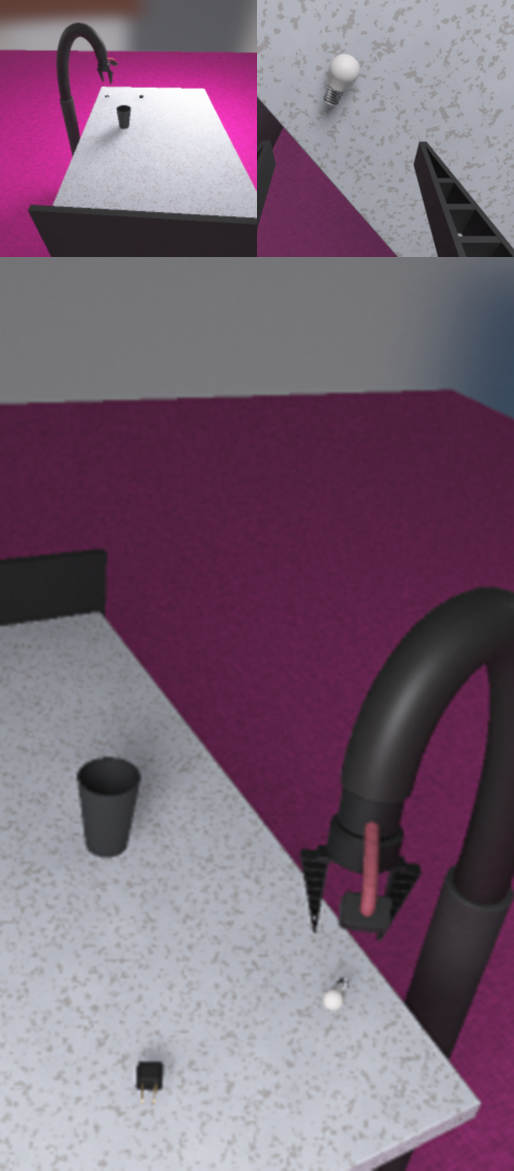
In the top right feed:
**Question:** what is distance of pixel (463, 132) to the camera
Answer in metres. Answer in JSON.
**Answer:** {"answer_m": 0.250}

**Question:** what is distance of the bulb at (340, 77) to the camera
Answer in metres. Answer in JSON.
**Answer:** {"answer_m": 0.185}

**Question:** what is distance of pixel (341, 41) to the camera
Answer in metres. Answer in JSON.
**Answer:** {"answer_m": 0.195}

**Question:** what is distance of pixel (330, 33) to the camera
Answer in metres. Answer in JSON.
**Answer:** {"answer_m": 0.191}

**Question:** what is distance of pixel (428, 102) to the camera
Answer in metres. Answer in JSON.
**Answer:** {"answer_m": 0.230}

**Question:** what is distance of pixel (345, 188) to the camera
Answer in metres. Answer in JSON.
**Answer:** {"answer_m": 0.268}

